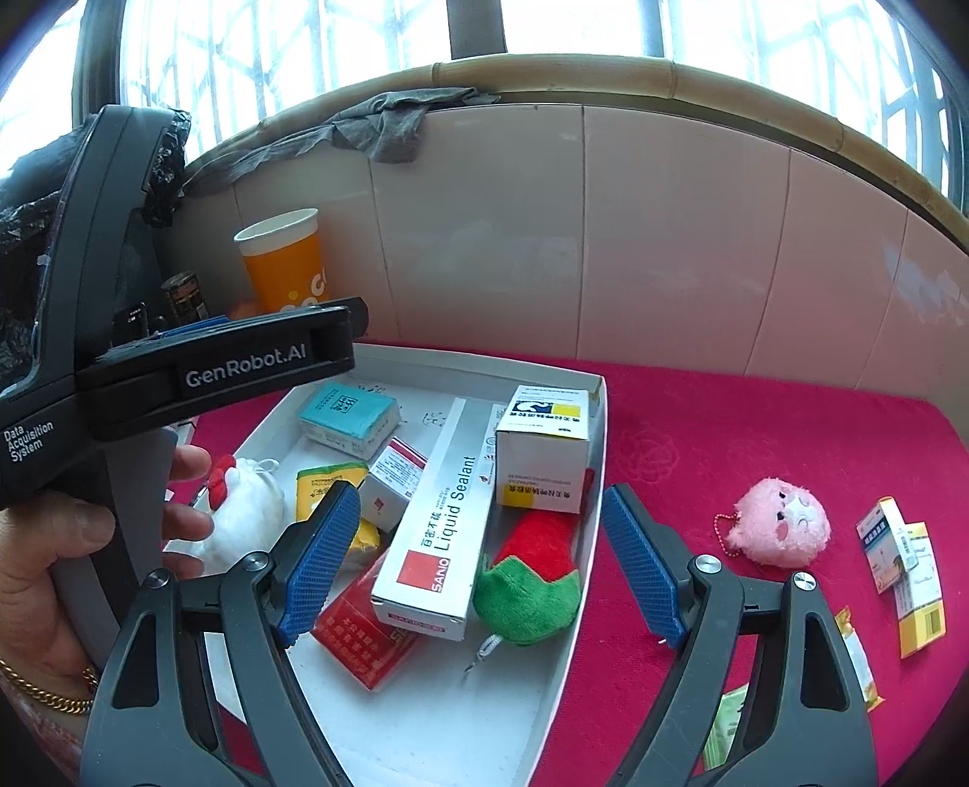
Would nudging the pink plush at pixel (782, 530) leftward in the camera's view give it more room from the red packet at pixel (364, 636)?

No

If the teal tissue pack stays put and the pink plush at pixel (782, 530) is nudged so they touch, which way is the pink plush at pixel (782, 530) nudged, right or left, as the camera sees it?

Left

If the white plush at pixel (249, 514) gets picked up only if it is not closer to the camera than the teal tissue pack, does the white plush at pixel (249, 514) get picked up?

No

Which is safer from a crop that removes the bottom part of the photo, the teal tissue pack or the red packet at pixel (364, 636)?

The teal tissue pack

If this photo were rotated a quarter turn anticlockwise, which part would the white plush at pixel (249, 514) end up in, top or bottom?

Bottom

